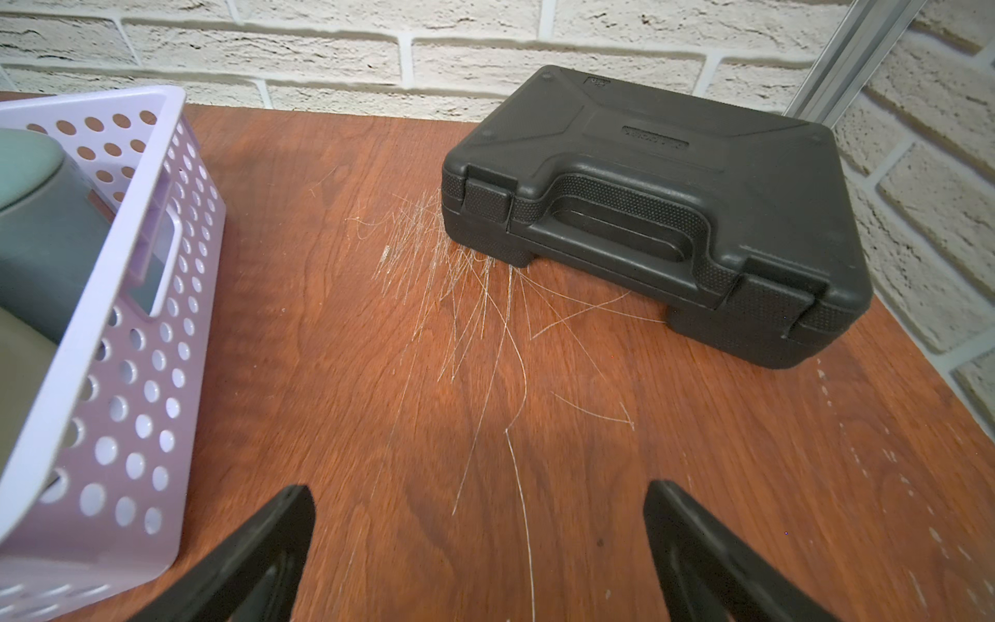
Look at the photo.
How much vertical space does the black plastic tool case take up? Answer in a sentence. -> As it sits, the black plastic tool case is 6.5 centimeters tall.
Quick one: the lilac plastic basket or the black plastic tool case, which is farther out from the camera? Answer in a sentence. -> Comparing the lilac plastic basket and the black plastic tool case, the more distant object is the black plastic tool case.
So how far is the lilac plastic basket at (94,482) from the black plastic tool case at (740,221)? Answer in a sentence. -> A string stretched from the lilac plastic basket at (94,482) to the black plastic tool case at (740,221) would measure 27.4 centimeters.
